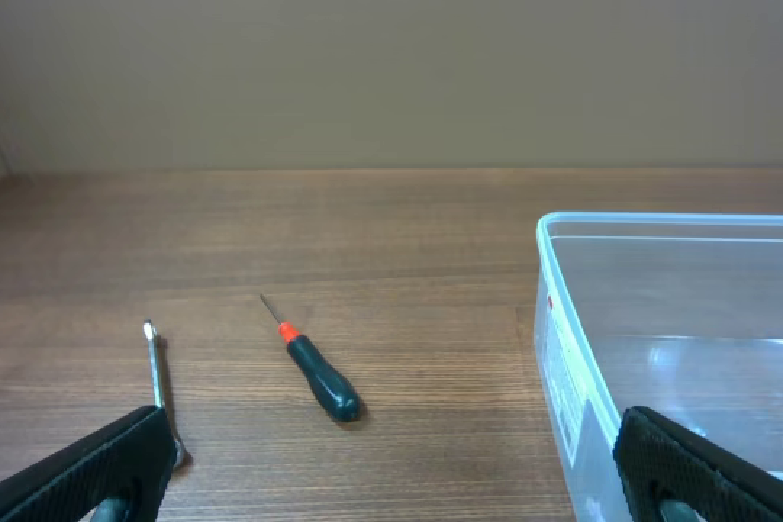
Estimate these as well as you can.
If the gripper moves 9 cm in the direction it points, is it still short of the screwdriver seen at (334, 392), or not? Answer yes or no. -> yes
left or right of the jaws: the screwdriver seen at (334, 392) -> left
Please estimate how far the container seen at (698, 305) lies ahead of the gripper tips along its pointing axis. In centimetres, please. Round it. Leave out the unit. -> 21
Based on this wrist cam shot, is the container seen at (698, 305) left of where the TCP is now? Answer yes or no. -> no
